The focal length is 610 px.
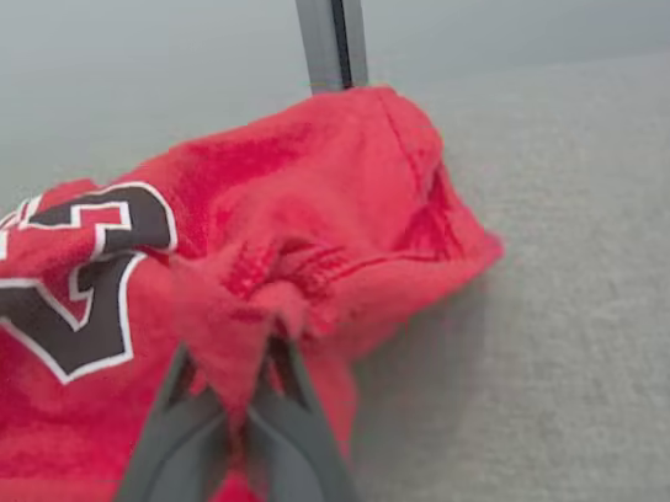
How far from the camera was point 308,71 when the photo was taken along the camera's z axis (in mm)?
671

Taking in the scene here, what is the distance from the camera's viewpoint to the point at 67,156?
368mm

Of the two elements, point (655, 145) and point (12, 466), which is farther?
point (655, 145)

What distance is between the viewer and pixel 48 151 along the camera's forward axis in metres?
0.38

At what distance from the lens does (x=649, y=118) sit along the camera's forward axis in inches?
11.57

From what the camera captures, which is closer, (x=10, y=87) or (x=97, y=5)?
(x=97, y=5)

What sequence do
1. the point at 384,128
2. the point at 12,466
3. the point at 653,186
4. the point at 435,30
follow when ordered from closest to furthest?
the point at 12,466 → the point at 653,186 → the point at 384,128 → the point at 435,30

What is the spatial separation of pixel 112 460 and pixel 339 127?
196 mm

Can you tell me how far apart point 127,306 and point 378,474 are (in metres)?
0.09

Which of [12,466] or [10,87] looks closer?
[12,466]

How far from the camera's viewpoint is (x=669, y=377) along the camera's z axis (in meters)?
0.17

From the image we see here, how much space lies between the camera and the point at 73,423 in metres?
0.17

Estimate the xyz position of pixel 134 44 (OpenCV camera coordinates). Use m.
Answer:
(-0.225, -0.232, 0.662)

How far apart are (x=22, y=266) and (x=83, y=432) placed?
0.05m

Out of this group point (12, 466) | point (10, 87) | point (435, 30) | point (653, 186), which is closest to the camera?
point (12, 466)

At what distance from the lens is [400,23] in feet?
2.09

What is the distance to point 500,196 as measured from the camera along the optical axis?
0.829 ft

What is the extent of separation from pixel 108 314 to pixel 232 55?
547 mm

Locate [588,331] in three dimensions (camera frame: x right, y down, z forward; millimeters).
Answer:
(74, 24, 190)

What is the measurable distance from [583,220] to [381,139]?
0.10 meters

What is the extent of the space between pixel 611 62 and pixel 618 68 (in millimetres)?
10

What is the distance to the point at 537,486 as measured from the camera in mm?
152

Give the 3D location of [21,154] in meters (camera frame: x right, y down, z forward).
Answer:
(-0.215, -0.068, 0.391)
